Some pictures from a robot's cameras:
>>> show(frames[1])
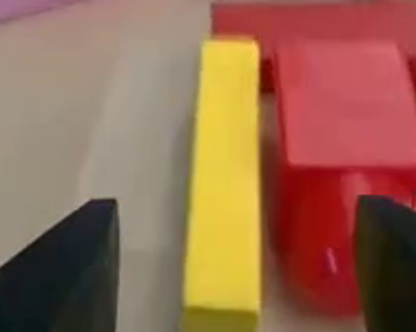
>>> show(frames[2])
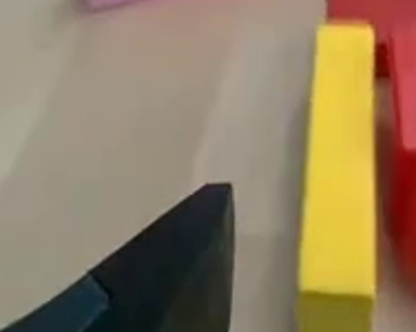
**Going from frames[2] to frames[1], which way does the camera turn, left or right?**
Right.

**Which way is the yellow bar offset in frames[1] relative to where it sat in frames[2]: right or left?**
Left.

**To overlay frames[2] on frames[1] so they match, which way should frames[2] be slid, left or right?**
Left.

